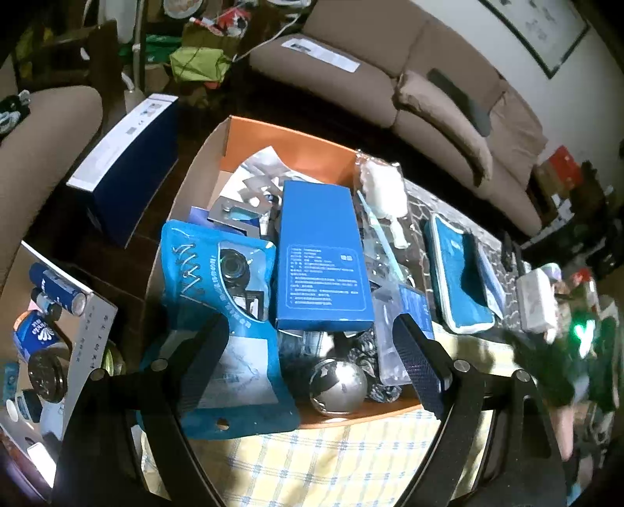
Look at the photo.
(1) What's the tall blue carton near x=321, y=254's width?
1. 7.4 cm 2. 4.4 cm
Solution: 1.
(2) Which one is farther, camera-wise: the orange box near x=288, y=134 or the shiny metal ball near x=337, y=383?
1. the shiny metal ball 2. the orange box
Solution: 2.
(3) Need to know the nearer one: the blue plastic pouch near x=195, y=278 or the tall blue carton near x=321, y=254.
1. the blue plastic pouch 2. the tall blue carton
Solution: 1.
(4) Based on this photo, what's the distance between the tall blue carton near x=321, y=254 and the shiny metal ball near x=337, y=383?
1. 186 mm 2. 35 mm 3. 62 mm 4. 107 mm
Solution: 4.
